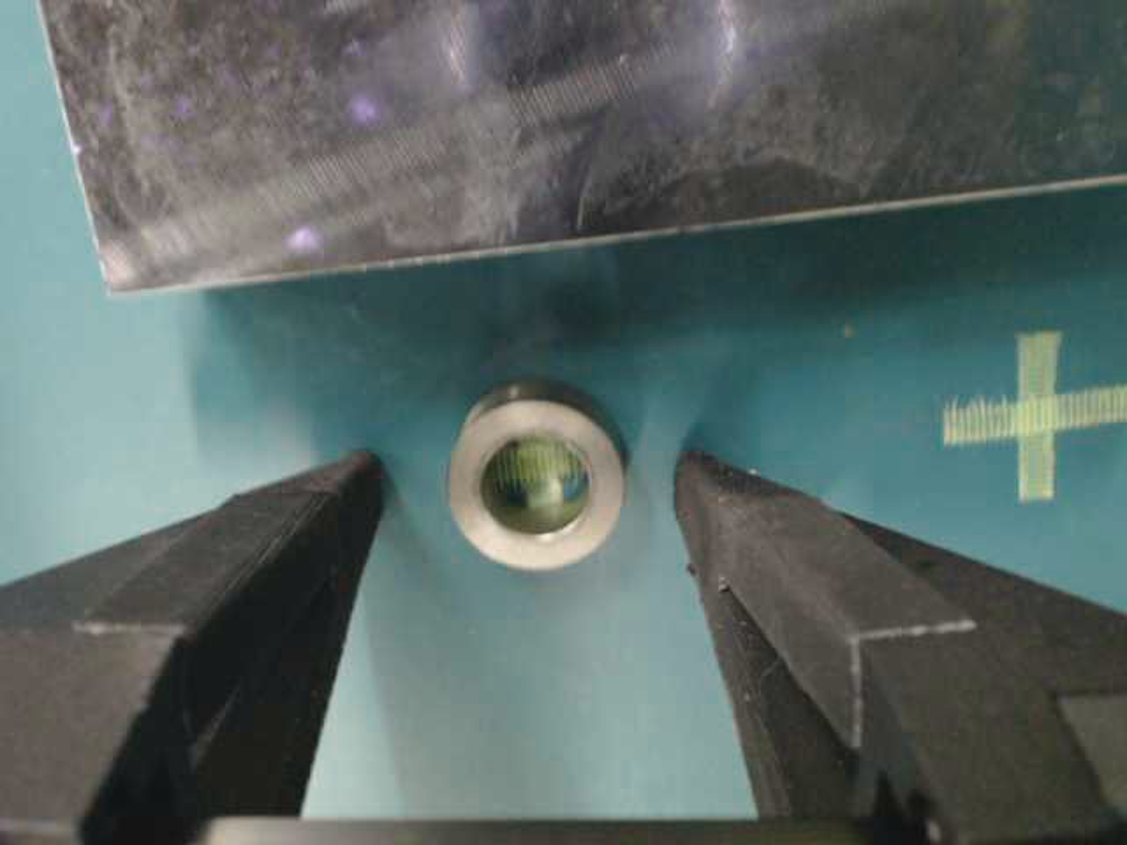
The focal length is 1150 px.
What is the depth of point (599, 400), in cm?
16.4
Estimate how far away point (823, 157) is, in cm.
12.8
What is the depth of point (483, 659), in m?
0.18
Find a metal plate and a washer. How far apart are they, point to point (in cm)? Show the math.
Metal plate: pixel (530, 124), depth ≈ 12.7 cm
Washer: pixel (537, 551), depth ≈ 16.1 cm
Gap across the image ≈ 5.1 cm
Depth gap = 16.1 - 12.7 = 3.4 cm
Straight-line distance = √(gap across the image² + depth gap²) = √(5.1² + 3.4²) = 6.1 cm
